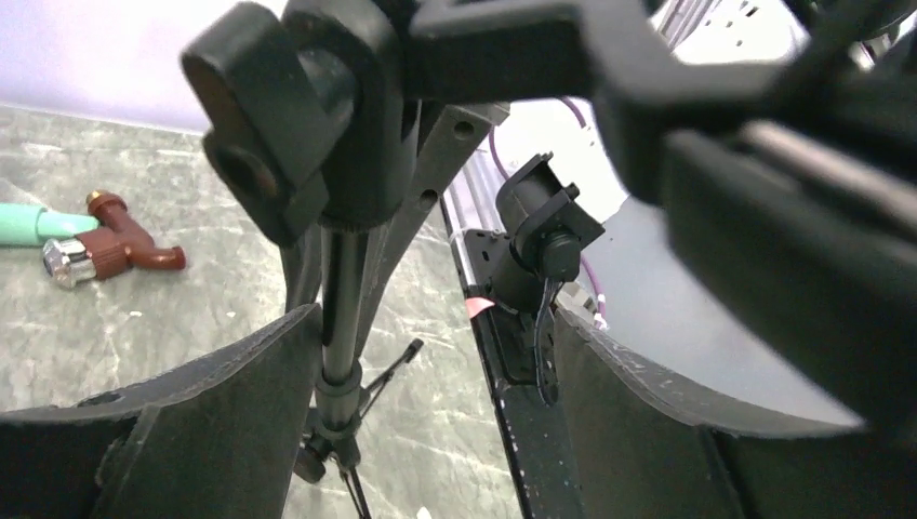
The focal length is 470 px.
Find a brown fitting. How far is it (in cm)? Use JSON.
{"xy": [119, 243], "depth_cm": 36.2}
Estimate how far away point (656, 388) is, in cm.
8.3
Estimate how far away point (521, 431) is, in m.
0.383
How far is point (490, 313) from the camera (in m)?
0.459
